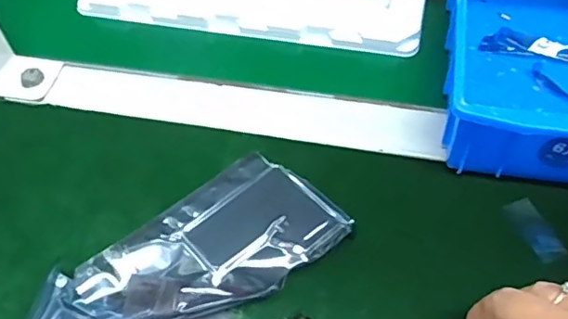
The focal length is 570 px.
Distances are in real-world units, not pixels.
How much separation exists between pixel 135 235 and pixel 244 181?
74 millimetres

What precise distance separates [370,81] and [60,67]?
0.24m

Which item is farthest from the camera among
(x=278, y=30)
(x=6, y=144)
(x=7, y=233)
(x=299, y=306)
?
(x=278, y=30)

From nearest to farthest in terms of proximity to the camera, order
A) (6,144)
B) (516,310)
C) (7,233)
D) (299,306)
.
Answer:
(516,310)
(299,306)
(7,233)
(6,144)

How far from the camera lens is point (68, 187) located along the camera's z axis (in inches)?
14.69

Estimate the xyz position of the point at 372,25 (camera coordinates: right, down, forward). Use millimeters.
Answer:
(69, -104, 443)

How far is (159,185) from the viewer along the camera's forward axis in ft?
1.23

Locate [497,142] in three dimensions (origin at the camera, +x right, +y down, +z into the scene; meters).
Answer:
(0.126, -0.010, 0.338)

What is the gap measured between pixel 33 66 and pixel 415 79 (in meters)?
0.29

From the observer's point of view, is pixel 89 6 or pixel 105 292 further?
pixel 89 6

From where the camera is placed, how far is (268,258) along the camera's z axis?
33.2 centimetres

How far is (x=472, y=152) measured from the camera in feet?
1.13

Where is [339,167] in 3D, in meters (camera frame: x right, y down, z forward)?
(0.036, 0.005, 0.375)

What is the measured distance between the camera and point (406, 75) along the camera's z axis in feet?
1.47

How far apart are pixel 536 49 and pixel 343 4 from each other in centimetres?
15.2

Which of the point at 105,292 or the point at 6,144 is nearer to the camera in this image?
the point at 105,292

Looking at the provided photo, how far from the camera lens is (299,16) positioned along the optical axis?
0.46 meters

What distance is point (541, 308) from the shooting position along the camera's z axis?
0.779ft

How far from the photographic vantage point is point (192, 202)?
14.14 inches

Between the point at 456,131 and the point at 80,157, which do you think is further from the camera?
the point at 80,157

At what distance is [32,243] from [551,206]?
0.32 metres

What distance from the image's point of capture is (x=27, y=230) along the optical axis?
356 mm

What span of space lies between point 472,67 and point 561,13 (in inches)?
3.88
